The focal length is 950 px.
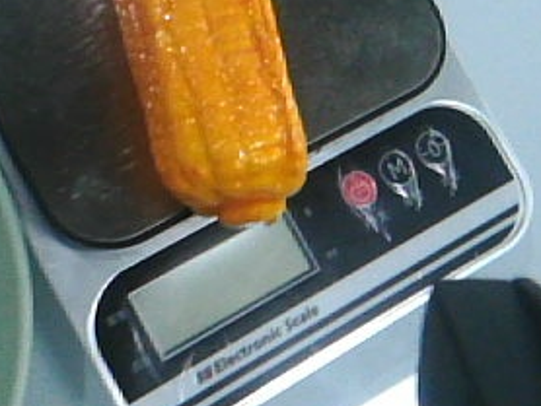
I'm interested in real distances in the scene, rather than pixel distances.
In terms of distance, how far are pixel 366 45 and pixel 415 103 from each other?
0.094 feet

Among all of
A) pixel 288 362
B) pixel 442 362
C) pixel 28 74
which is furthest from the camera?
pixel 288 362

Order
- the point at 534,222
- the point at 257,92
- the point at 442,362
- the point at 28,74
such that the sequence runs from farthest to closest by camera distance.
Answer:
the point at 534,222, the point at 28,74, the point at 257,92, the point at 442,362

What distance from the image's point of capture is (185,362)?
0.890ft

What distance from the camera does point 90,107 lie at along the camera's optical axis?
259 mm

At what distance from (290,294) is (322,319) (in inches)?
0.47

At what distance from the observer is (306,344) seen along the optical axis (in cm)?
28.2

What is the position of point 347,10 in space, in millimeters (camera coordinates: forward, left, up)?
(285, -23, 58)

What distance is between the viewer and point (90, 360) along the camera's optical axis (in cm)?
28.8

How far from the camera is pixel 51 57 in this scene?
10.14 inches

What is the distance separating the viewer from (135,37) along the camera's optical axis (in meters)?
0.24

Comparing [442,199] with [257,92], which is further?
[442,199]

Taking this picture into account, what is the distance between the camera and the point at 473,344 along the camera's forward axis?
10.0 cm

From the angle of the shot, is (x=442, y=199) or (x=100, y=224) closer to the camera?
(x=100, y=224)

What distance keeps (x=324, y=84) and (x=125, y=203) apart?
6.9 centimetres

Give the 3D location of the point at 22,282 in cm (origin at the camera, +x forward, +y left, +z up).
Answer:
(25.4, 6.6, -2.1)

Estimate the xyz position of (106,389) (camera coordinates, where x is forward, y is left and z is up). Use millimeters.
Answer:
(287, 49, -55)

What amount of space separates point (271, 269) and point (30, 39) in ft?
0.31

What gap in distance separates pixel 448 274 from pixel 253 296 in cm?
6.2

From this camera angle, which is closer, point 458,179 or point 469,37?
point 458,179

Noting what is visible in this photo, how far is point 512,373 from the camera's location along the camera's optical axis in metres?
0.10

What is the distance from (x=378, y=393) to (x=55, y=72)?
5.65 inches

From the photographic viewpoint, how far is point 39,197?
0.25 metres
